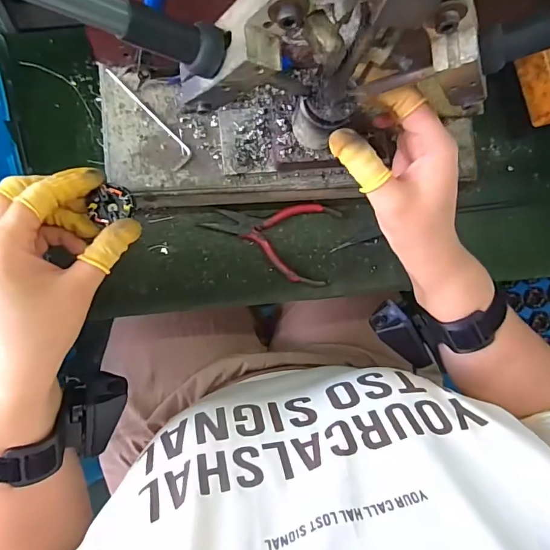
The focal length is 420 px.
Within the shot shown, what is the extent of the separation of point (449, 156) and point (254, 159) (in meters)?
0.14

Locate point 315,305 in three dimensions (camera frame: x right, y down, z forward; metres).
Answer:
(0.053, 0.040, 0.556)

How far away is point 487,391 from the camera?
0.35 m

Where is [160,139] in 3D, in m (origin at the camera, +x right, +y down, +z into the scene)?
(-0.087, -0.102, 0.320)

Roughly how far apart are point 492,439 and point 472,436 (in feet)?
0.04

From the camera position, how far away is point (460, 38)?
206 mm

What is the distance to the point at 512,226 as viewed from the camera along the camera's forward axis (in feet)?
1.34

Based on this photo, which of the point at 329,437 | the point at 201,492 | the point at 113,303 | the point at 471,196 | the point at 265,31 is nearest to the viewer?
the point at 265,31

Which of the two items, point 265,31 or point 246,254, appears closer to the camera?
point 265,31

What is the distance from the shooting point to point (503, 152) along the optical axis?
408mm

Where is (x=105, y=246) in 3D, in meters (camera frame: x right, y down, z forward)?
(-0.105, -0.018, 0.264)

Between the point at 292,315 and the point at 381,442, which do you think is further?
the point at 292,315

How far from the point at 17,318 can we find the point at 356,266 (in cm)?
26.6

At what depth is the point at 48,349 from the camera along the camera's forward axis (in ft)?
0.84

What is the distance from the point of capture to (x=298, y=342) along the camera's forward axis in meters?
0.57

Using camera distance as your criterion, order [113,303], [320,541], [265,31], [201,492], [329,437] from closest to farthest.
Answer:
[265,31] < [320,541] < [201,492] < [329,437] < [113,303]

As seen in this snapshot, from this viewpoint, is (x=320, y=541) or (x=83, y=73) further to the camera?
(x=83, y=73)

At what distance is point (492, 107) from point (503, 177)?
0.07 metres

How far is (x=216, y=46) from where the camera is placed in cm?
19.8

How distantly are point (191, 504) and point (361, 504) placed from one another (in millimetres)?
98

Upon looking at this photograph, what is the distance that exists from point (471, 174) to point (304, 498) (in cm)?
28.1

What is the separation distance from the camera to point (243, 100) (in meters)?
0.33

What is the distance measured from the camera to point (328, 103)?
253 mm
